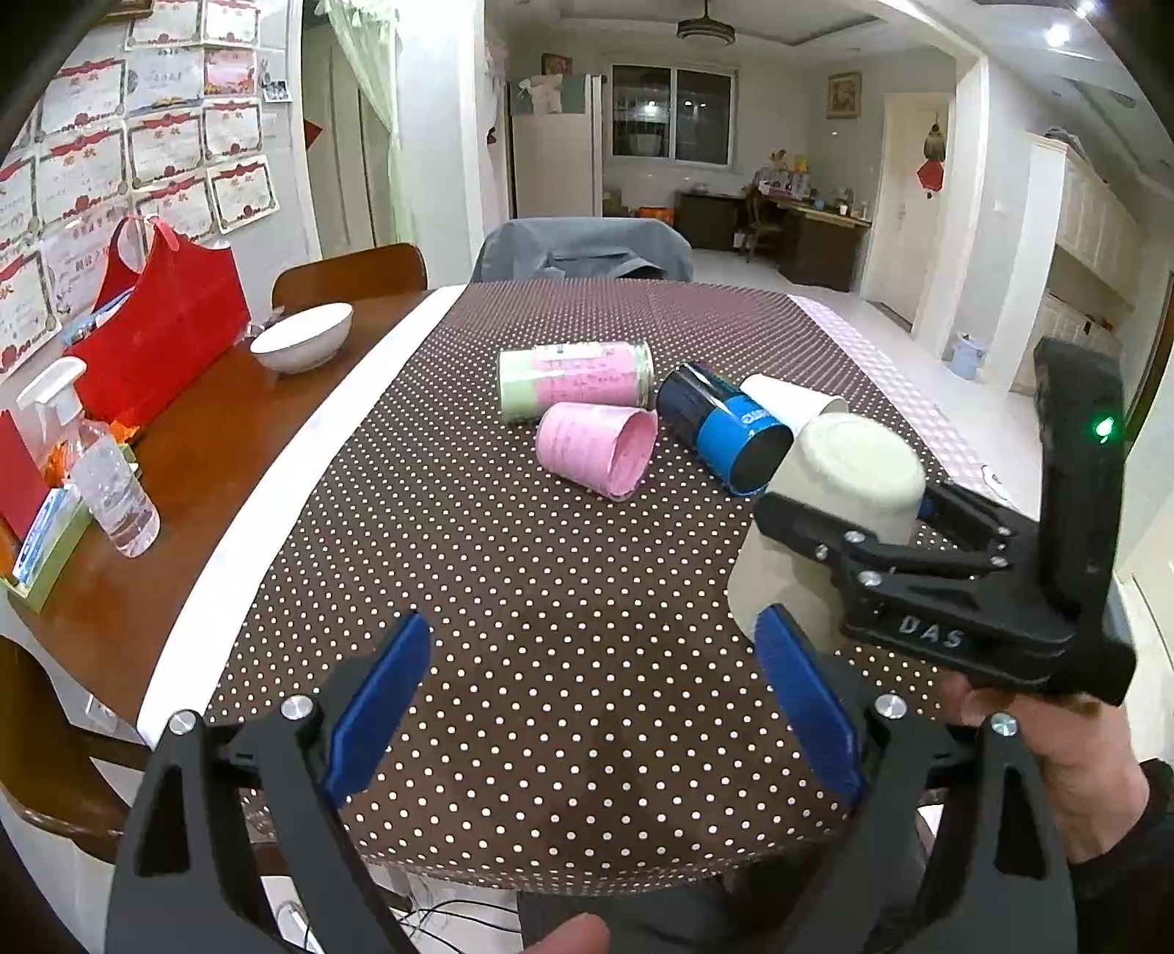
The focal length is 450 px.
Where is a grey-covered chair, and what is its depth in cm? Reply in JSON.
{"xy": [584, 249], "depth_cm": 94.8}
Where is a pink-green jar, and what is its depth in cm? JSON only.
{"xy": [577, 381], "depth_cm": 37.0}
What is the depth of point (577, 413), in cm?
32.0
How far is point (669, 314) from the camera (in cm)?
62.6
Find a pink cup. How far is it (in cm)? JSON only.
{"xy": [599, 448], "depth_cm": 30.3}
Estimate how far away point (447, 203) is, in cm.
192.5
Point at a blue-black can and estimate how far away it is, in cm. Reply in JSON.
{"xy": [727, 425], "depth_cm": 31.2}
